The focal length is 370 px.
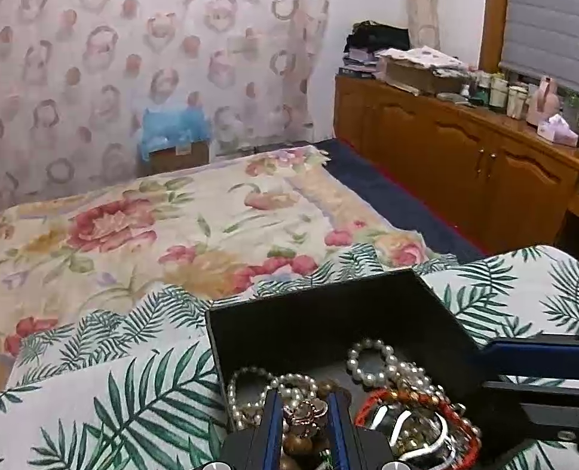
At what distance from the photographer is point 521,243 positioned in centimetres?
122.8

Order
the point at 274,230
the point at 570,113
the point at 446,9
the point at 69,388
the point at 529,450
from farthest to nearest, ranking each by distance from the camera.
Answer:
the point at 446,9 → the point at 570,113 → the point at 274,230 → the point at 69,388 → the point at 529,450

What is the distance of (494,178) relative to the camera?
4.251 feet

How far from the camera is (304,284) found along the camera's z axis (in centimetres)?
69.5

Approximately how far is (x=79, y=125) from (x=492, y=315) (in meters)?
1.947

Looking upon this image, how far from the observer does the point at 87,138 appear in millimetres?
1665

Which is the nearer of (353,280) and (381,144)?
(353,280)

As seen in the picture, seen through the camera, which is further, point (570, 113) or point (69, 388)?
point (570, 113)

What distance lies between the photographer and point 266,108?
2014mm

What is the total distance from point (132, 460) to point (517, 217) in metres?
1.453

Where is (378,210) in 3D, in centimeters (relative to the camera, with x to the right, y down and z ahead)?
(25.1, -7.4, 102.9)

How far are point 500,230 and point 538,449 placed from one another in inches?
53.48

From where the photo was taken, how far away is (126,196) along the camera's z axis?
1108mm

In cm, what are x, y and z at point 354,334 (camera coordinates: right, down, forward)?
(4.1, 6.3, 22.5)

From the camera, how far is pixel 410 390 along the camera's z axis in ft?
0.566

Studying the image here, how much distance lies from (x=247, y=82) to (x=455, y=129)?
111.2 cm

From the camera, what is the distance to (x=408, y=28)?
1857 mm

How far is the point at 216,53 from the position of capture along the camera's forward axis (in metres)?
1.780

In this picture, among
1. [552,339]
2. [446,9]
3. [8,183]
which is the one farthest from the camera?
[446,9]

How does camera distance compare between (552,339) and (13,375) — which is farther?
(13,375)

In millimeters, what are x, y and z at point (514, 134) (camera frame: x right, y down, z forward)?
(830, -425, 1170)

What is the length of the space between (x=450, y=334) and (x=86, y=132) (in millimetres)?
1953

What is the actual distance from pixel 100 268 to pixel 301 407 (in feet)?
2.536
